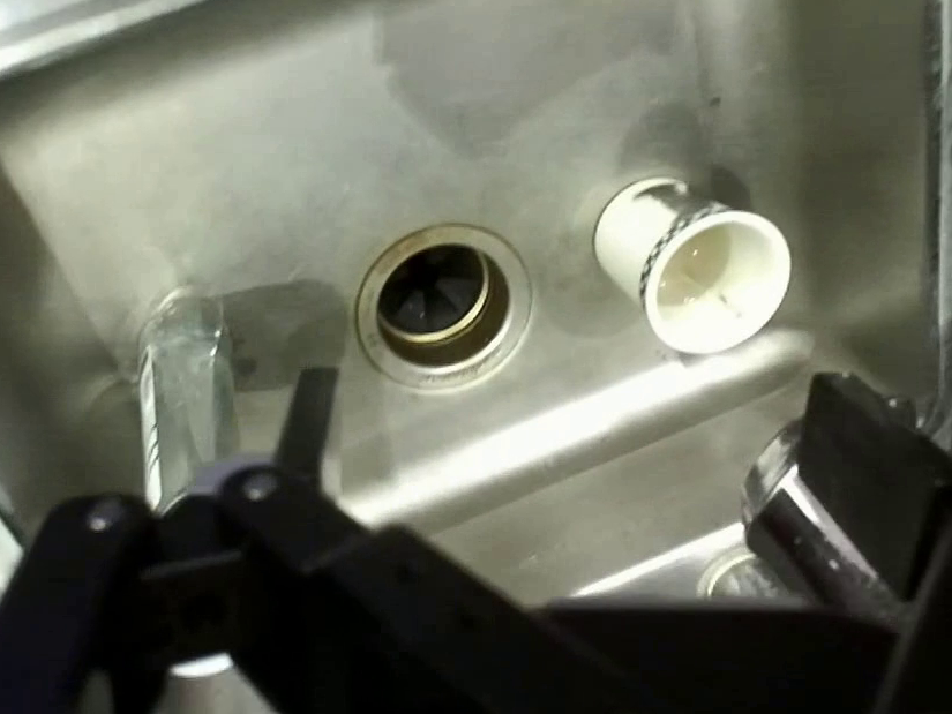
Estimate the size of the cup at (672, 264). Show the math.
Physical size: about 11.5 cm
Edges: (595, 234), (779, 307)
Size in pixels = sqrt((779 - 595)^2 + (307 - 234)^2) = 198 px
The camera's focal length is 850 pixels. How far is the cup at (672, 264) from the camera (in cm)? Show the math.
Depth = focal length * physical size / size in pixels = 850 * 11.5 / 198 = 49.4 cm
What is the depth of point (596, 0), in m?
0.476
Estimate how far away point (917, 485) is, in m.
0.126
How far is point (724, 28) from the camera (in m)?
0.494
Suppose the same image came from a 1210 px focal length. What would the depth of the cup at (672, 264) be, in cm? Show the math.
Depth = focal length * physical size / size in pixels = 1210 * 11.5 / 198 = 70.3 cm
